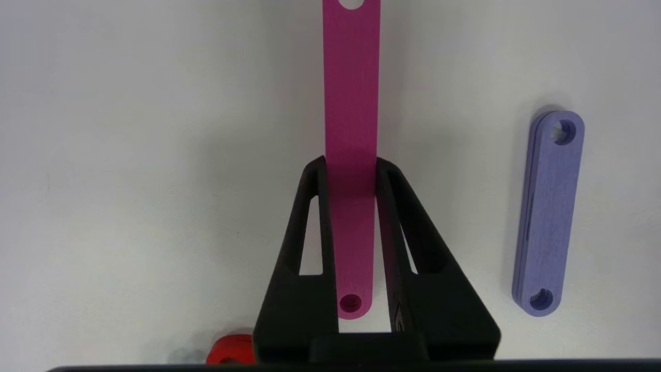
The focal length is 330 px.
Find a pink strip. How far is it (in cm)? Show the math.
Position in the image: (351, 155)
Endpoints: (325, 159), (376, 159)
Span in the image = 376 - 325 = 51 px
Physical span ~ 1.7 cm
Depth = focal length * physical span / span in the image = 330 * 1.7 / 51 = 11.0 cm
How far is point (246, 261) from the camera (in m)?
0.144
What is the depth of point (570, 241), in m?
0.147
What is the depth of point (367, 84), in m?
0.105
